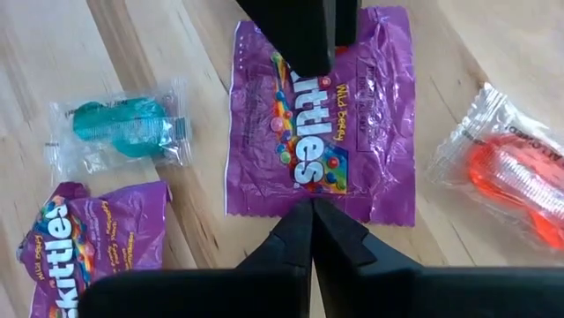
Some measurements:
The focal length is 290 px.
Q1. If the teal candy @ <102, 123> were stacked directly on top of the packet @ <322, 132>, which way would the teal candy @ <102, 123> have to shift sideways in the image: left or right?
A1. Right.

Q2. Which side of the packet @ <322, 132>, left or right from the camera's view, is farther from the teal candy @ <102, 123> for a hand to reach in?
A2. Right.

